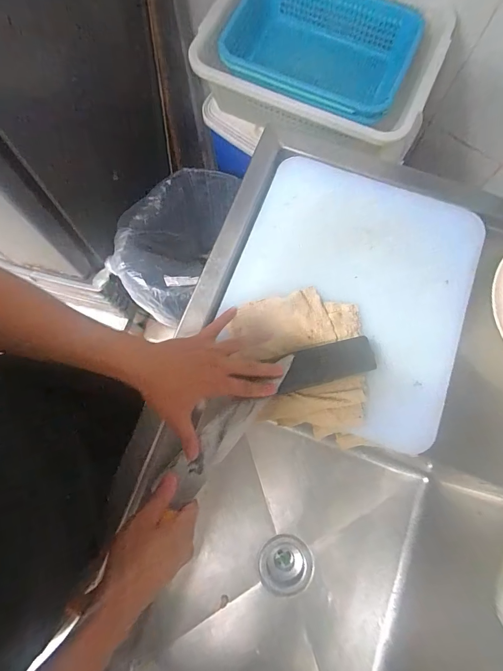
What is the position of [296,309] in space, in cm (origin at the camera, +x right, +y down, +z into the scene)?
(6.6, -3.7, 51.6)

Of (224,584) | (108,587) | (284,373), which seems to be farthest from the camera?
(224,584)

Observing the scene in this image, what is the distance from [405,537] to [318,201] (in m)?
0.745

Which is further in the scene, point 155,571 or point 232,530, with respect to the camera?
point 232,530

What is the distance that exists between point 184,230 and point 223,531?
77.4cm

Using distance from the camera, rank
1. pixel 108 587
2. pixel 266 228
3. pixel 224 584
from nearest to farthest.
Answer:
pixel 108 587, pixel 266 228, pixel 224 584

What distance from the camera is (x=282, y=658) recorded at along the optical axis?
2.513 feet

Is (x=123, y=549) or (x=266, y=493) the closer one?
(x=123, y=549)

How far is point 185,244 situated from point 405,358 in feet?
2.380

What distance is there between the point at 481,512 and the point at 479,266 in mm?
433

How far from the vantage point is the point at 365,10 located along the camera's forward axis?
2.329 ft

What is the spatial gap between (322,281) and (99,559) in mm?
464

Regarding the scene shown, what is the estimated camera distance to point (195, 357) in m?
0.426

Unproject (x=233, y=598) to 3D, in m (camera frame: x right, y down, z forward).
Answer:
(-0.039, 0.582, 0.789)

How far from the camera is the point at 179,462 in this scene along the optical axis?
0.436 m

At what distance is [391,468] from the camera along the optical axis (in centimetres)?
82.8

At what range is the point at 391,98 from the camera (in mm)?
650

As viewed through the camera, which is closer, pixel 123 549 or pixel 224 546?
pixel 123 549

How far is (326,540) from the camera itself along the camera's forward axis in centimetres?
82.2

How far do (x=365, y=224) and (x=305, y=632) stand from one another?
2.819ft

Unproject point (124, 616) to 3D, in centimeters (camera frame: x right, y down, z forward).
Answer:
(-12.5, 27.7, 35.0)

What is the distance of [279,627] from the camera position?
0.789 m

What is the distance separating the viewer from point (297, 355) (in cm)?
49.1
